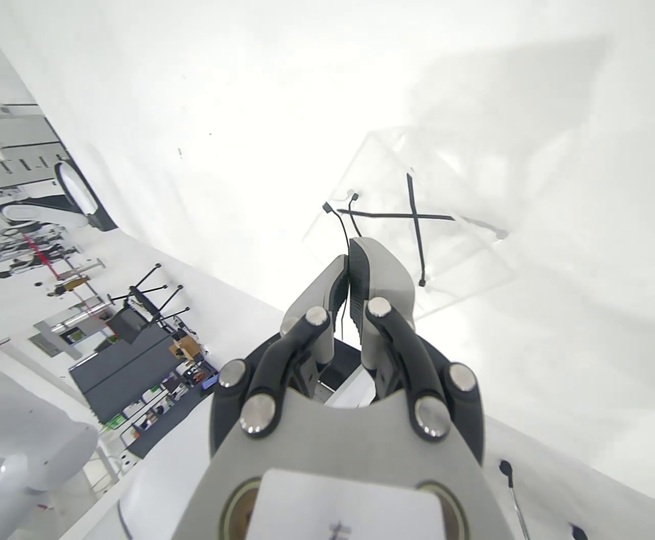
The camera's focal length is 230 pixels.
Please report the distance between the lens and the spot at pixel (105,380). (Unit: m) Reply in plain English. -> The camera sees the spot at pixel (105,380) at a depth of 3.776m.
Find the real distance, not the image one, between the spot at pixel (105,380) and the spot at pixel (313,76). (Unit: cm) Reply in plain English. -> The distance separating the spot at pixel (105,380) and the spot at pixel (313,76) is roughly 582.9cm.
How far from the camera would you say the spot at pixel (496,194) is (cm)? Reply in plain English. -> Seen from the camera, the spot at pixel (496,194) lies at a depth of 12.5cm.
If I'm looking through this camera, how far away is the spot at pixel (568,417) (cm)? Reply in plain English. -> Along the camera's viewing axis, the spot at pixel (568,417) is 16.8cm out.
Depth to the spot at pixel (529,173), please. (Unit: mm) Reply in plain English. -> The depth of the spot at pixel (529,173) is 114mm.
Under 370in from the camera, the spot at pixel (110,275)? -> yes
